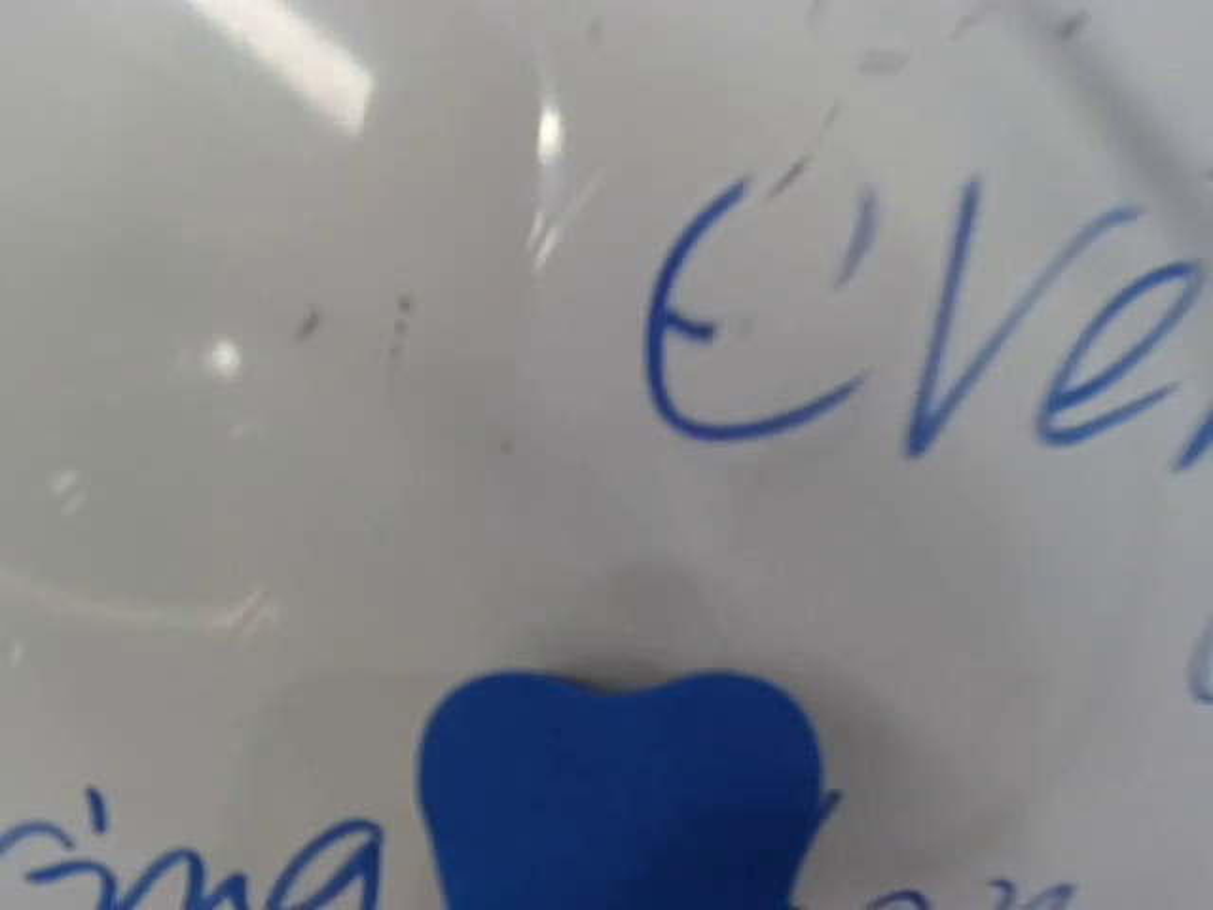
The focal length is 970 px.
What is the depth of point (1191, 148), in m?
0.108
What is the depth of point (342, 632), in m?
0.106
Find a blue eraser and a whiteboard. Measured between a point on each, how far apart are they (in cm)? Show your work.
Blue eraser: at (668, 797), depth ~ 8.6 cm
Whiteboard: at (620, 342), depth ~ 10.2 cm
Offset in the image plane ~ 4.3 cm
Depth offset = 10.2 - 8.6 = 1.6 cm
Distance = sqrt(offset in the image plane**2 + depth offset**2) = sqrt(4.3**2 + 1.6**2) = 4.6 cm
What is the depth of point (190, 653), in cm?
10.4
